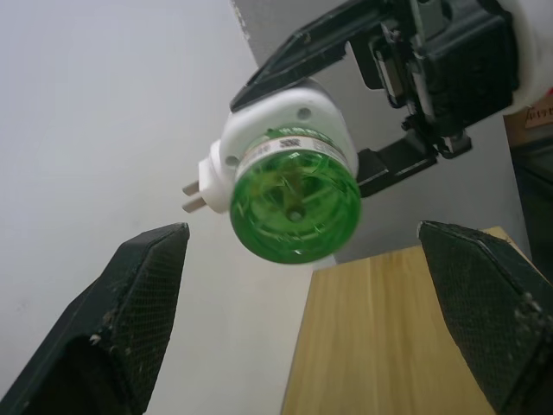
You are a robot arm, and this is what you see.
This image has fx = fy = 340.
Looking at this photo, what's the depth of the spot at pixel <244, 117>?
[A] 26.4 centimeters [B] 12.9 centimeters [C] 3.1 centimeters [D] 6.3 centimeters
B
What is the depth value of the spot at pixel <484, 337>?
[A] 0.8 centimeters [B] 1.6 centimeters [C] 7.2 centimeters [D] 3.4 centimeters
C
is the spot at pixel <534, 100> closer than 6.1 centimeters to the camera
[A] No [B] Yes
A
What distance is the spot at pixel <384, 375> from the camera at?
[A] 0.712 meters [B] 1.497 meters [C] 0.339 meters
C
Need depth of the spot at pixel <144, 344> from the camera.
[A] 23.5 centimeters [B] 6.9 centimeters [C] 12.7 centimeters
B
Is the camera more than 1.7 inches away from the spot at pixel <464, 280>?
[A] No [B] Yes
B
